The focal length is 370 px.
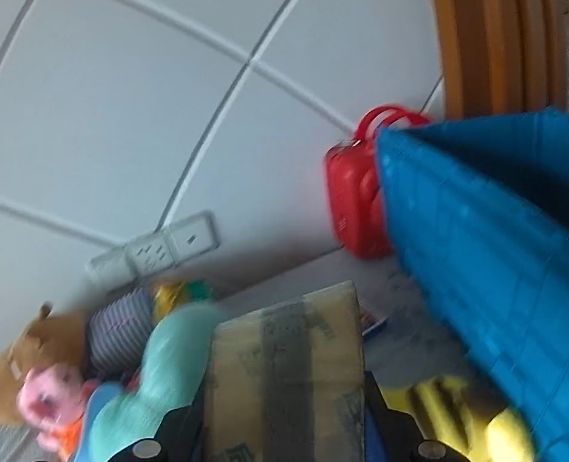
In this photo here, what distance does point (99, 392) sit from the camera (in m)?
0.396

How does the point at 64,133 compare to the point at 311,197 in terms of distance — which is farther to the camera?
the point at 311,197

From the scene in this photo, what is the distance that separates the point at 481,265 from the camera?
0.352 metres

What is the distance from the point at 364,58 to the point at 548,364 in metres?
0.700

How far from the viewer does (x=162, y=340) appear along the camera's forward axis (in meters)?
0.336

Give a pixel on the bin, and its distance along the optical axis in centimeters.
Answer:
(547, 298), 25.3 centimeters

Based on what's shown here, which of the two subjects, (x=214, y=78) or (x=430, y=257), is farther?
(x=214, y=78)

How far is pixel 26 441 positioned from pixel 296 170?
78.4 centimetres

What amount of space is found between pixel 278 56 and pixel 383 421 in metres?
0.711

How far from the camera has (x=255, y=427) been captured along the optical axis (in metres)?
0.082

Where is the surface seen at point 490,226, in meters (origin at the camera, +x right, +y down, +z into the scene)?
(0.201, -0.010, 0.325)

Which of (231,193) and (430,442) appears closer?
(430,442)

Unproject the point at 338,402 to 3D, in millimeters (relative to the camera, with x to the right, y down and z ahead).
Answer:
(14, 44, 89)

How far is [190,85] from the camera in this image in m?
0.635

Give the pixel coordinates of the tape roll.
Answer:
(286, 450)

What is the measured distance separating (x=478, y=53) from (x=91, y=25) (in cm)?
80.1

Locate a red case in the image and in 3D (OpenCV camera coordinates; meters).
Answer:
(356, 189), at (0.132, -0.079, 0.681)

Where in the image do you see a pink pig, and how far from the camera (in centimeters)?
[46, 398], 38.3 centimeters

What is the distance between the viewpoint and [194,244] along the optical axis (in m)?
0.743

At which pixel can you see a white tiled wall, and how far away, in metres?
[104,85], 0.568 metres

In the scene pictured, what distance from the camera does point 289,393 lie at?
8.9 centimetres

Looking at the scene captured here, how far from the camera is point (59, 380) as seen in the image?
39.3 cm
